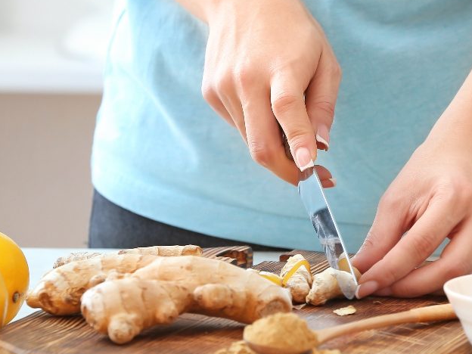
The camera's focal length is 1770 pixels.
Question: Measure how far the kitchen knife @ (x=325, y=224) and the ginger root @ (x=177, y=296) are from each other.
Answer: My estimate is 16.0 centimeters.

